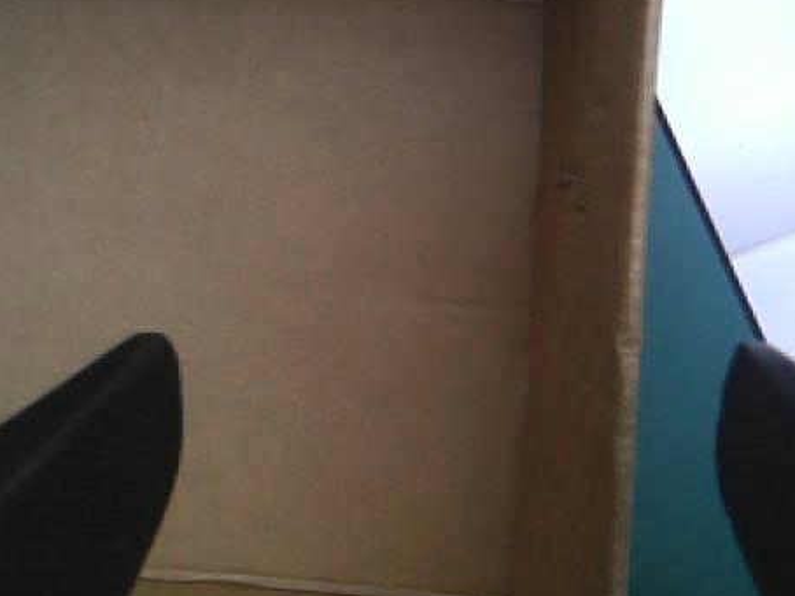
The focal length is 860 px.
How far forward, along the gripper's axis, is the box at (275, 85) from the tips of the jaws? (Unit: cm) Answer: 15.5
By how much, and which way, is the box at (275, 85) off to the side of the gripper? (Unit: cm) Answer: left: 5.3
